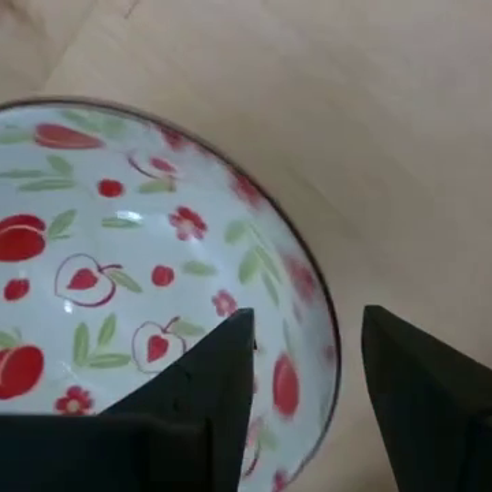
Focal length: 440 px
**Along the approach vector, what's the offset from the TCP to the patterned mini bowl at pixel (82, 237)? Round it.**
5 cm

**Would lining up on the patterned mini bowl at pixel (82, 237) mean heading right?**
no

